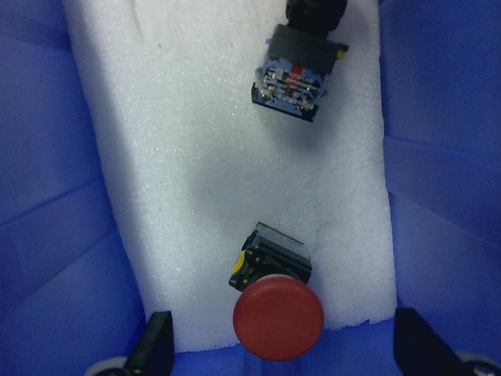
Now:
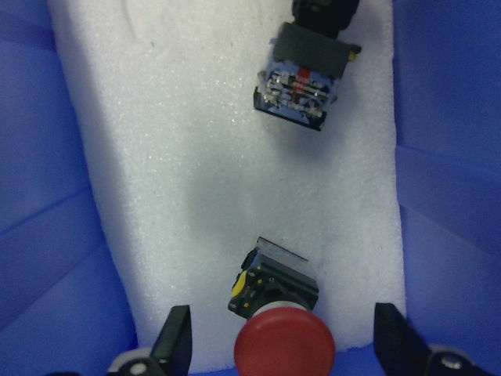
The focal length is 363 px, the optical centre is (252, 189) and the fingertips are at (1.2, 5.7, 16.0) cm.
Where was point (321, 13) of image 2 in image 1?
[311, 16]
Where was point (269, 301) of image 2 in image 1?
[265, 275]
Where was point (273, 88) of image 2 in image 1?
[269, 84]
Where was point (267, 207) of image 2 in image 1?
[265, 194]
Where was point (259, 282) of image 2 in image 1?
[257, 260]
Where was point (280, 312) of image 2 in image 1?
[273, 281]
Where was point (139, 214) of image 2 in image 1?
[147, 201]
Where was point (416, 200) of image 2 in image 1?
[404, 186]
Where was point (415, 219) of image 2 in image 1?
[403, 205]
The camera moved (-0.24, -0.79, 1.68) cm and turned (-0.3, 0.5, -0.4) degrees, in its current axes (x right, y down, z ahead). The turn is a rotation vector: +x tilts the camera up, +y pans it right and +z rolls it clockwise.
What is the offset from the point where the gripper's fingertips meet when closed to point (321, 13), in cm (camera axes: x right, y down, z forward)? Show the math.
In image 1: (311, 16)
Lens distortion: small
Without the rotation = (311, 16) rotated by (0.3, -0.5, 0.4) degrees = (309, 14)
Disparity in x = 309 - 321 = -12 px
Pixels from centre = 309 - 252 = 57 px
Depth = (focal length * move right - pixels from centre * move ahead) / disparity = (363 * (-0.24) - 57 * 1.68) / (-12) = (-87.12 - 95.76) / (-12) = -182.88 / (-12) = 15.2 cm
Right of the camera = (x - centre x) * depth / focal length = (321 - 252) * 15.2 / 363 = 2.9 cm
Down from the camera = (y - centre y) * depth / focal length = (13 - 189) * 15.2 / 363 = -7.4 cm
From the fingertips = (right, down, depth) - fingertips = (2.9, -7.4, 15.2) - (1.2, 5.7, 16.0) = (1.7, -13.1, -0.8) cm
If I closed now, would that point be between the fingertips? no
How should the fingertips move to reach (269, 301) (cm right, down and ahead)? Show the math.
In image 1: (265, 275)
Lens distortion: small
Without the rotation = (265, 275) rotated by (0.3, -0.5, 0.4) degrees = (261, 273)
Disparity in y = 273 - 301 = -28 px
Pixels from centre = 273 - 189 = 84 px
Depth = (focal length * move down - pixels from centre * move ahead) / disparity = (363 * (-0.79) - 84 * 1.68) / (-28) = (-286.77 - 141.12) / (-28) = -427.89 / (-28) = 15.3 cm
Right of the camera = (x - centre x) * depth / focal length = (269 - 252) * 15.3 / 363 = 0.7 cm
Down from the camera = (y - centre y) * depth / focal length = (301 - 189) * 15.3 / 363 = 4.7 cm
From the fingertips = (right, down, depth) - fingertips = (0.7, 4.7, 15.3) - (1.2, 5.7, 16.0) = (-0.5, -1.0, -0.7) cm
If I closed now, would that point be between the fingertips? maybe
